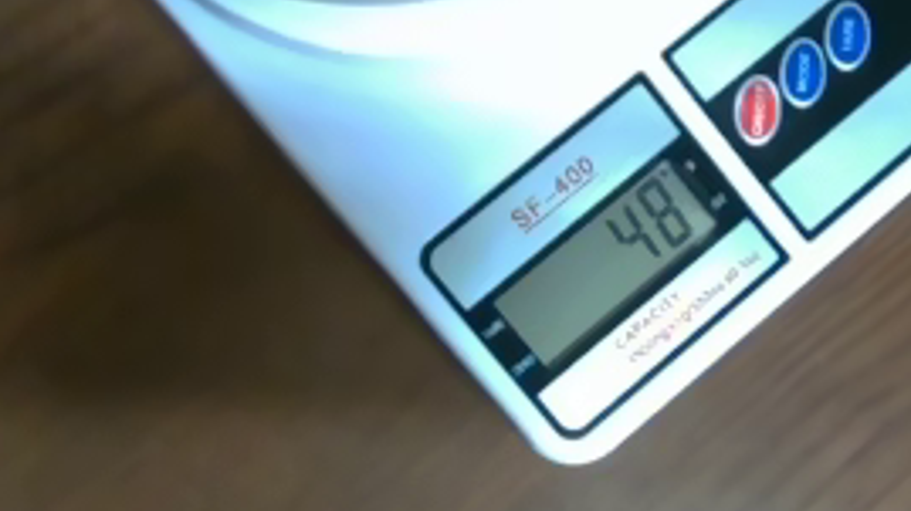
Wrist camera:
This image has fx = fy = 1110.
### How wide does the hand have to open to take the display near (631, 245), in cm?
Around 2.0 cm, I'd say.

### What's the biggest dimension of the display near (631, 245), in cm?
It measures roughly 5.2 cm.

### Please tell me the depth of the display near (631, 245) as seen from the camera. Use cm.
25.2 cm from the camera.

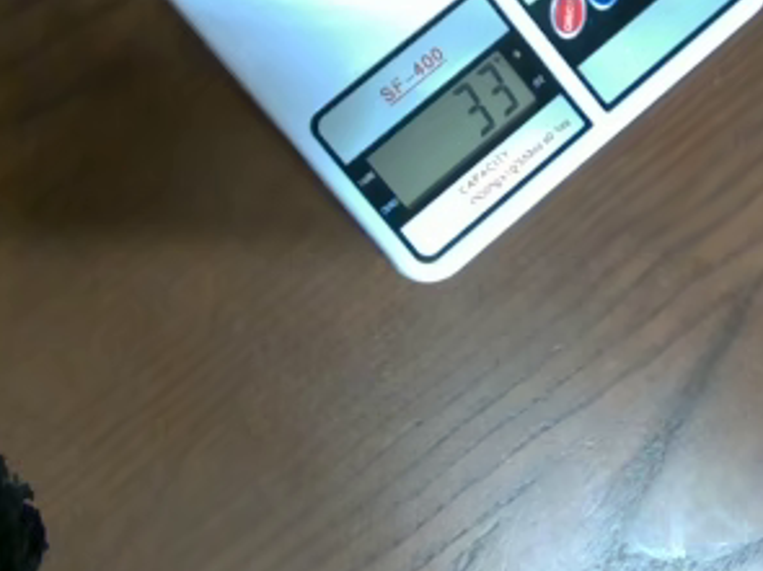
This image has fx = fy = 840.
### Please tell me the depth of the scale near (453, 37) as seen from the camera. Use cm.
25.2 cm from the camera.

